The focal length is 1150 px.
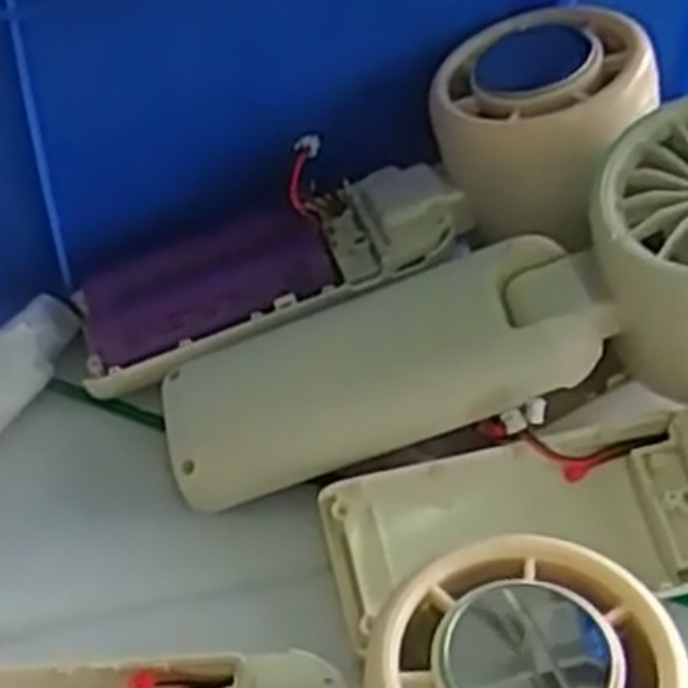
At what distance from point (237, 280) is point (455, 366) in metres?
0.07

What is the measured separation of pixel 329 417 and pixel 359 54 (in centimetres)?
10.0

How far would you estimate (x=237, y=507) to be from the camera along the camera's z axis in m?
0.28

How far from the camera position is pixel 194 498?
0.926 feet

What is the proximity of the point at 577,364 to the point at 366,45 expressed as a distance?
0.10m

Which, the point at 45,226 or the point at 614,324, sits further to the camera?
the point at 45,226

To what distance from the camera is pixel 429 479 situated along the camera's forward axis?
272 mm

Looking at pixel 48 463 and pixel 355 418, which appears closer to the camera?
pixel 355 418

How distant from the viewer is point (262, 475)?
0.28 m

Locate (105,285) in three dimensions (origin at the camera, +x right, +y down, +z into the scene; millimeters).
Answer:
(-66, -16, 315)

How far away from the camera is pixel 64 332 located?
0.32m

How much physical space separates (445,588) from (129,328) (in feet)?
0.42

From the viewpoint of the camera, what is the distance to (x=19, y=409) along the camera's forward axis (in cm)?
30.1

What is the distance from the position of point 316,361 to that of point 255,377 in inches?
0.64

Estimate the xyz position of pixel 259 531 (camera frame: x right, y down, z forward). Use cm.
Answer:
(-2.1, 4.6, 28.2)

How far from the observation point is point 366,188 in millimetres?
324

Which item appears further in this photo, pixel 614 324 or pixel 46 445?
pixel 46 445

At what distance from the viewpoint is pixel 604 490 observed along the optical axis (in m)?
0.28

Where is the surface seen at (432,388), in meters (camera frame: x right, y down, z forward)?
(0.021, 0.011, 0.271)

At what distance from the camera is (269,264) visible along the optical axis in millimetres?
306

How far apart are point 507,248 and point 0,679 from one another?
15.2cm
